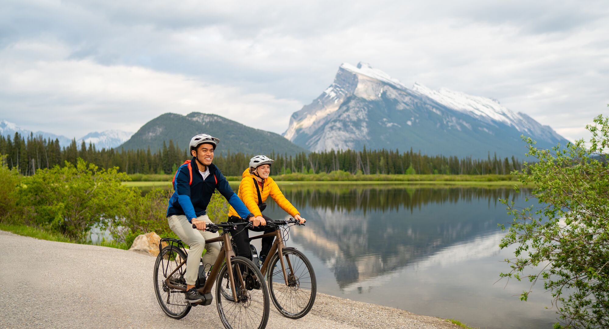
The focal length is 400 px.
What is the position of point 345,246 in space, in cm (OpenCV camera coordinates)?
(246, 488, 2408)

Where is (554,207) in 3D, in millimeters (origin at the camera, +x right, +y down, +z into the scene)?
(6175, 1074, 9977)

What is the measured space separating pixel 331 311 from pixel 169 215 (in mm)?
4190

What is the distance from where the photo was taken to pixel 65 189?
1738cm

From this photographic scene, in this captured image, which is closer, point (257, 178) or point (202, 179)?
point (202, 179)

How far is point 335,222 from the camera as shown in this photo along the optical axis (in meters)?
34.8

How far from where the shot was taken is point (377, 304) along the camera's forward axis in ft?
39.0

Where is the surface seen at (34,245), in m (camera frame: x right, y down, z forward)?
(-8.11, 2.45, 12.12)

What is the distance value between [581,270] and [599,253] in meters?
0.57

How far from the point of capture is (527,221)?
30047 mm

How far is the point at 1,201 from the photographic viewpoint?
1911 centimetres

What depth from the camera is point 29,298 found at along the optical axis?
23.0 feet

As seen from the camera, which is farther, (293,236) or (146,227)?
(293,236)

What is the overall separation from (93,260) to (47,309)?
4266 mm

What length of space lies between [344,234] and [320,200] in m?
28.7

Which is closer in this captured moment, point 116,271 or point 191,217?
point 191,217

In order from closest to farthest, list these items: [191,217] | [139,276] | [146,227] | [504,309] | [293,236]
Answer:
[191,217]
[139,276]
[504,309]
[146,227]
[293,236]

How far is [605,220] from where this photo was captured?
27.9 ft

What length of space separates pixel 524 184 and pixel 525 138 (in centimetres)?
122

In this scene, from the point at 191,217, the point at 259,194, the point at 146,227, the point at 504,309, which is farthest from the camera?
the point at 146,227

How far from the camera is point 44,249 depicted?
11672mm

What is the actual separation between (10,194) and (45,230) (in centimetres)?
302

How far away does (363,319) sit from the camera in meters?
8.16
